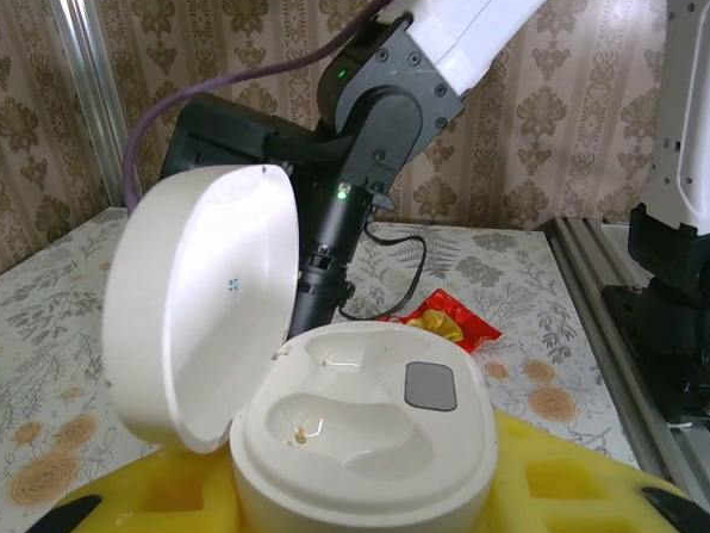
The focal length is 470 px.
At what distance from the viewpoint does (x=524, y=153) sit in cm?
68.1

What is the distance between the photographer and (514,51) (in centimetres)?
61.9

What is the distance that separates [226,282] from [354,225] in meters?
0.208

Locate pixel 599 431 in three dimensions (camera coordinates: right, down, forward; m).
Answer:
(0.196, 0.132, 0.365)

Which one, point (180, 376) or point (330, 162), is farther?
point (330, 162)

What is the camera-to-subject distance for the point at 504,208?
0.728 meters

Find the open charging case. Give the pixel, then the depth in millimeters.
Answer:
(368, 431), 68 millimeters

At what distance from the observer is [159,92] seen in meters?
0.735

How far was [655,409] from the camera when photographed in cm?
38.3

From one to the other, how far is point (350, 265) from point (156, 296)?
0.552 metres

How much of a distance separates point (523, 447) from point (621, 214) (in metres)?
0.747

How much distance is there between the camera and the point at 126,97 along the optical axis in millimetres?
749

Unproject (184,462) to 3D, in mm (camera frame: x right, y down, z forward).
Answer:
(-26, 29, 69)

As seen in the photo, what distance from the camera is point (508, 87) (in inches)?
25.28

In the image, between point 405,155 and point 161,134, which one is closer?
point 405,155

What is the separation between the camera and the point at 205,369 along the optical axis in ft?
0.235

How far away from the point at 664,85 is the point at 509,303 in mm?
263
